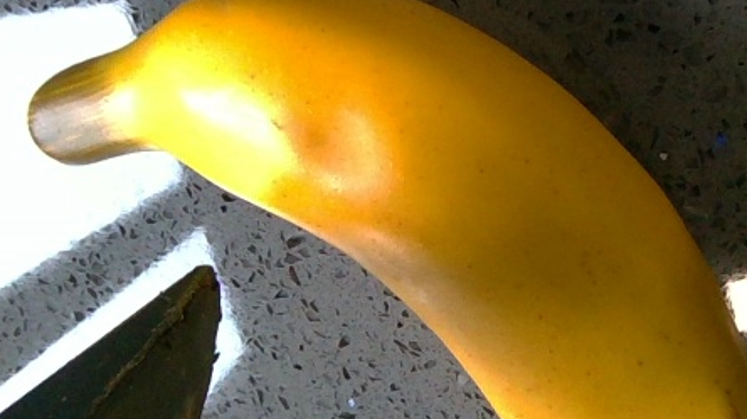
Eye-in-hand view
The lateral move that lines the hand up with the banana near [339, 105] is 0.021 m left.
